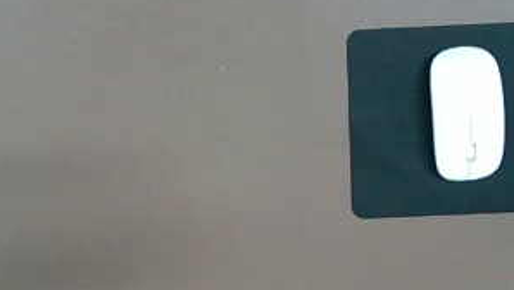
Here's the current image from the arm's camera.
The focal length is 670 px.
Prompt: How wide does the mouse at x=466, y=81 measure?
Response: My estimate is 0.06 metres.

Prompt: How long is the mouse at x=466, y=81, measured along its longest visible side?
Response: 0.11 metres, roughly.

